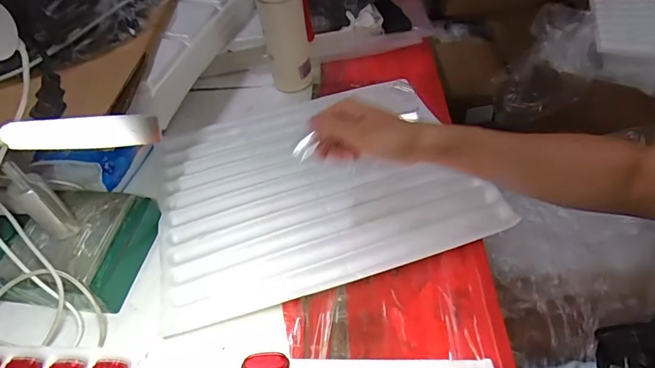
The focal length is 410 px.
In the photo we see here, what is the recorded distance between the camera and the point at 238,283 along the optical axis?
1.408ft

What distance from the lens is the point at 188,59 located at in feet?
1.901

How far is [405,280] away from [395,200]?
95mm

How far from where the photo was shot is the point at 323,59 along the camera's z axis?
0.703 metres

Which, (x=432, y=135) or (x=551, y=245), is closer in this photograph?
(x=432, y=135)

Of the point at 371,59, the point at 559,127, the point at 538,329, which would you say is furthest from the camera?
the point at 559,127

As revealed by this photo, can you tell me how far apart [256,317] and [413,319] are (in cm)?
15.7

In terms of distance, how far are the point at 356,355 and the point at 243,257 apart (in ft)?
0.521

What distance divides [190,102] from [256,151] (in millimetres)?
174

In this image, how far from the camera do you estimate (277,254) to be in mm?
449

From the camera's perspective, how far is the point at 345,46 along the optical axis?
697mm

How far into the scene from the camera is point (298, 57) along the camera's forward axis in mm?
657

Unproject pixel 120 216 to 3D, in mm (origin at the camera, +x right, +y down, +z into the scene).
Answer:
(-229, 36, 451)

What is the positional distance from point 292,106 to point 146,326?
1.190ft

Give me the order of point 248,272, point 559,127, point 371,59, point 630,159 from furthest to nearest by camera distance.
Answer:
point 559,127, point 371,59, point 248,272, point 630,159

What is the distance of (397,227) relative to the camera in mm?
458

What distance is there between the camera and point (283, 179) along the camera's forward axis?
1.702ft

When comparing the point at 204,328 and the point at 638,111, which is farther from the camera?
the point at 638,111

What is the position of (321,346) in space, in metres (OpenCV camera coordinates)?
(-0.006, 0.156, 0.391)

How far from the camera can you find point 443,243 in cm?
43.9

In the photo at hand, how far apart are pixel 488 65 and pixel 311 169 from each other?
94.0 cm

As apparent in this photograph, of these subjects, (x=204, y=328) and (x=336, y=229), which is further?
(x=336, y=229)

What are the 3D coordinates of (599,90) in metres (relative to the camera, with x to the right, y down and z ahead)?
(0.615, -0.211, 0.921)
